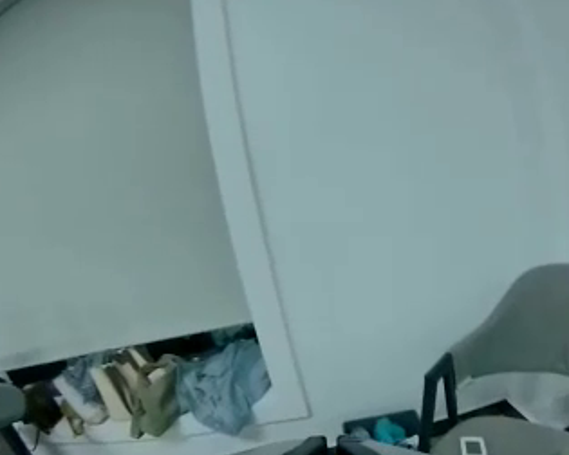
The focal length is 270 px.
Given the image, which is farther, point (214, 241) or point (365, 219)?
point (214, 241)

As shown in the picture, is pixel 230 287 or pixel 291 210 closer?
pixel 291 210

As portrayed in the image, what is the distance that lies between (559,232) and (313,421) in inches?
46.34

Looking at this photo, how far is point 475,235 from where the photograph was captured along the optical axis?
80.4cm

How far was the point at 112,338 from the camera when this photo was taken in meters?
1.062

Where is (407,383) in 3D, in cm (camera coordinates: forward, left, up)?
(82.0, -44.4, -56.1)

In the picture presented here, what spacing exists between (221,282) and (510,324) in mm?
966

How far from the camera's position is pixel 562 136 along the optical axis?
0.652 meters

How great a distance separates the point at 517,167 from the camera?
0.785 meters

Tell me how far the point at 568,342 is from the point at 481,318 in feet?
1.353

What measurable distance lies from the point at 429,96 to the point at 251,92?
54.9 centimetres

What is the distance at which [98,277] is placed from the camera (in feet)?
3.476

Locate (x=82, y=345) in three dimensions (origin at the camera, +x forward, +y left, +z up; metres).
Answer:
(1.068, 0.953, -0.477)

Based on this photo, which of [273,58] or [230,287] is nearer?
[273,58]

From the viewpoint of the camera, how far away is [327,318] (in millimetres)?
837

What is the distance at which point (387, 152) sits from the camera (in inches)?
32.37

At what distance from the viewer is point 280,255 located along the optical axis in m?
0.843

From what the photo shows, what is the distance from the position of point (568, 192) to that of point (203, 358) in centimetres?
158.9

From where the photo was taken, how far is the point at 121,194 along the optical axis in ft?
3.450

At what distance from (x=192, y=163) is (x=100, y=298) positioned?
675 mm

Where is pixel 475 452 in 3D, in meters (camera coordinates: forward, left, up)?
(0.346, -0.385, -0.444)
